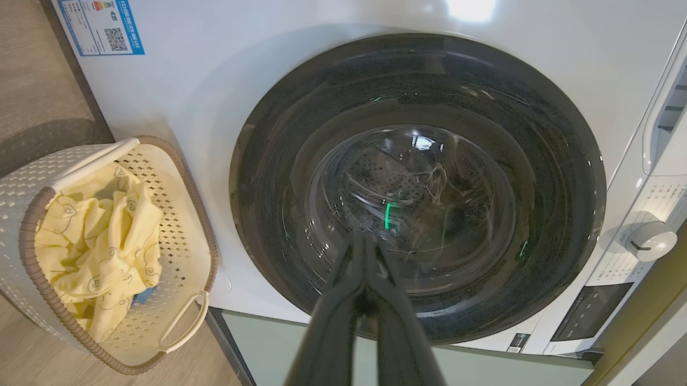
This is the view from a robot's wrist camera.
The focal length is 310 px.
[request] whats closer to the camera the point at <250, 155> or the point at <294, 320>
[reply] The point at <250, 155>, I think.
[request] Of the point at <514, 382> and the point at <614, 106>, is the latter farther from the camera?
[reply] no
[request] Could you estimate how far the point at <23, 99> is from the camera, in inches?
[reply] 15.6 inches.
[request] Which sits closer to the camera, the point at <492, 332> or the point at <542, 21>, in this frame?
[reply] Closer: the point at <542, 21>
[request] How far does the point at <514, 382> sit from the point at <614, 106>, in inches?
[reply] Around 21.6 inches.
